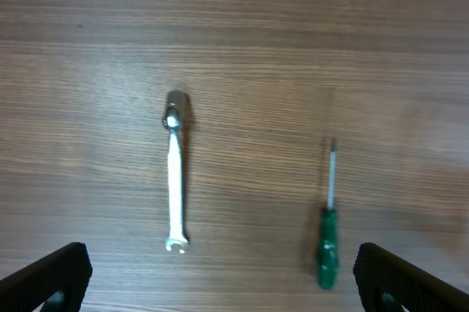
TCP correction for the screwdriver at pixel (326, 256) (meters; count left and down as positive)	-0.090, 0.115
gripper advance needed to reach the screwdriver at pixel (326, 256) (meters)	0.113
